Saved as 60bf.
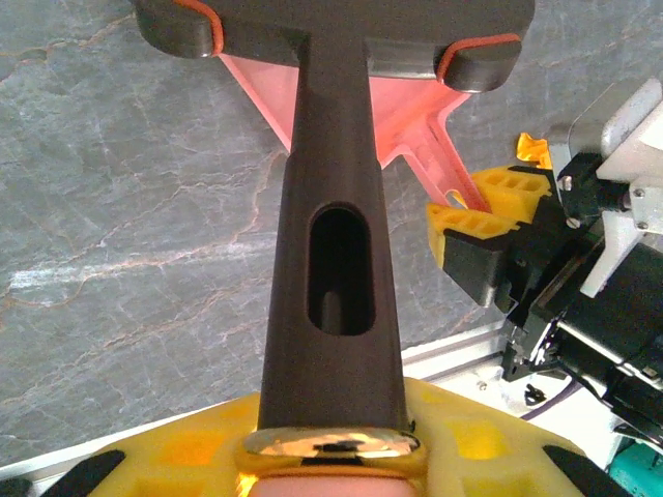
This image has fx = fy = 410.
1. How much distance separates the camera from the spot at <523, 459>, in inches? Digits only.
2.3
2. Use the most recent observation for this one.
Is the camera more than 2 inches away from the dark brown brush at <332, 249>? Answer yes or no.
Yes.
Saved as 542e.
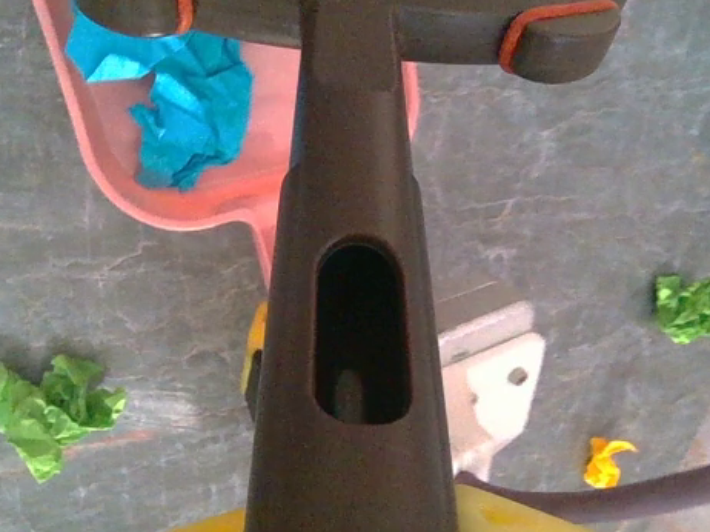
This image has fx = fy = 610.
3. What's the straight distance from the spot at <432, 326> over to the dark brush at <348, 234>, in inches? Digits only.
0.7
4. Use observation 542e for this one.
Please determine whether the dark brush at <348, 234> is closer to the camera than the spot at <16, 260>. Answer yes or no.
Yes.
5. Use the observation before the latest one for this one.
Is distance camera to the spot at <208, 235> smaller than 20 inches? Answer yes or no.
Yes.
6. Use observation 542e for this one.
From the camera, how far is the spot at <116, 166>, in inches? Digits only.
9.3
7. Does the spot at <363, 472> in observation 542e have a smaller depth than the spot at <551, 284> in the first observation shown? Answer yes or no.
Yes.
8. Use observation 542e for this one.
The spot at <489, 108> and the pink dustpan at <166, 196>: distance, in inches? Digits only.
7.2
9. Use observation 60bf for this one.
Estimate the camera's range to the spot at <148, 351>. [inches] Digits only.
9.4
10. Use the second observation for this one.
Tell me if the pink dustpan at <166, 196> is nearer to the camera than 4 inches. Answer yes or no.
No.
